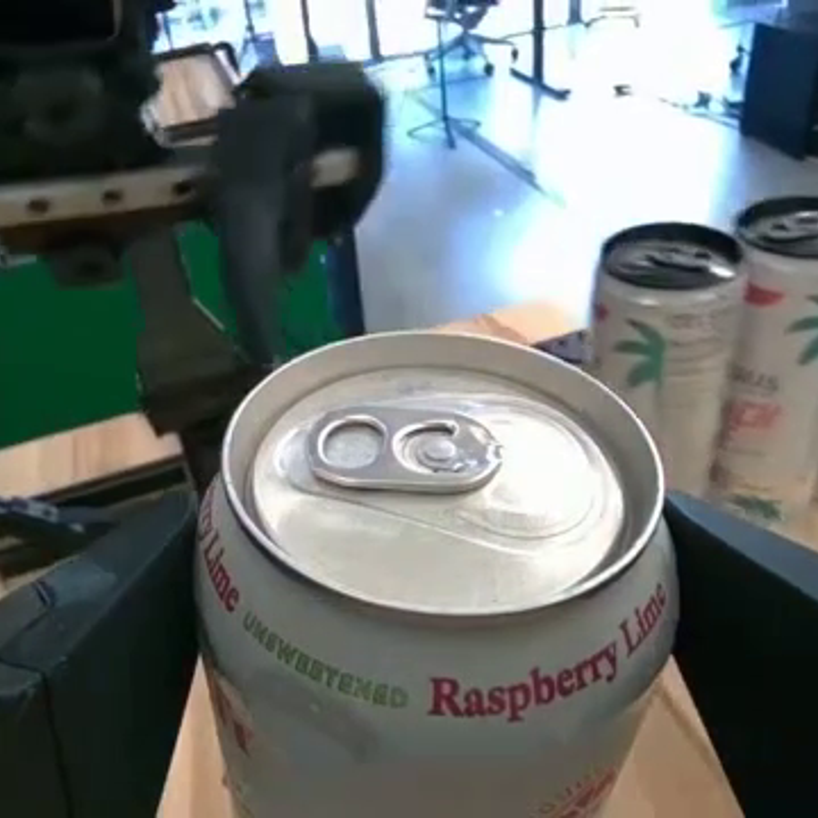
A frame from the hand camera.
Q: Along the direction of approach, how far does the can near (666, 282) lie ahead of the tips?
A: About 175 millimetres along the axis.
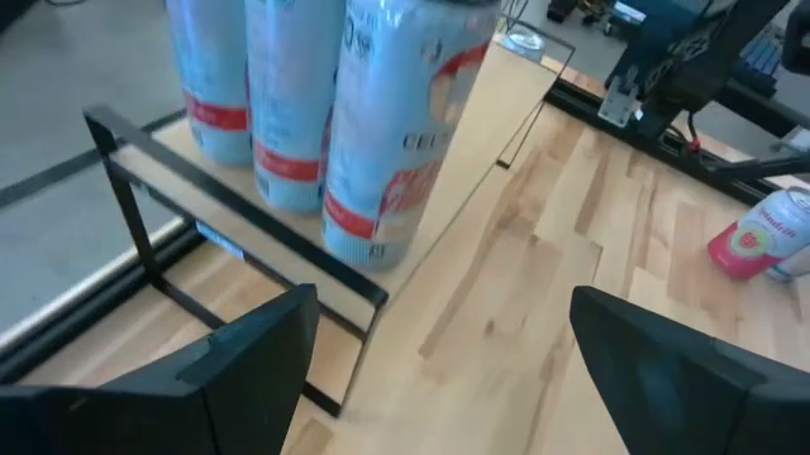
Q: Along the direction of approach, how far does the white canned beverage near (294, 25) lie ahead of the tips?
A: About 90 millimetres along the axis.
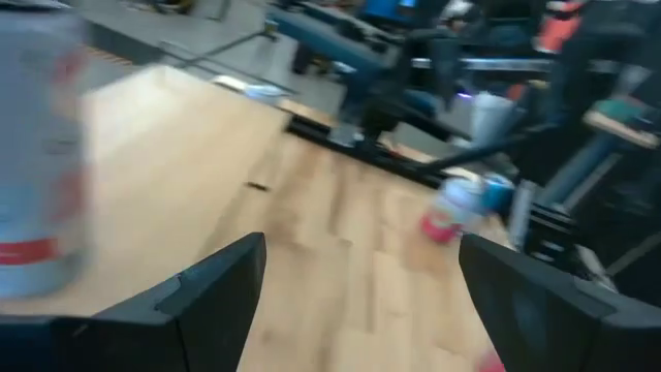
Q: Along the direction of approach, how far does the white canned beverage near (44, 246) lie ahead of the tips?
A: About 55 millimetres along the axis.
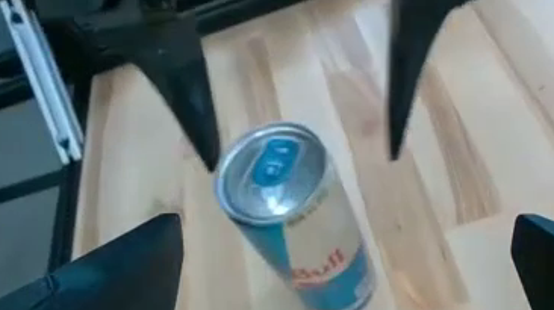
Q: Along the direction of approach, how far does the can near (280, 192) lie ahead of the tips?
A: About 94 millimetres along the axis.
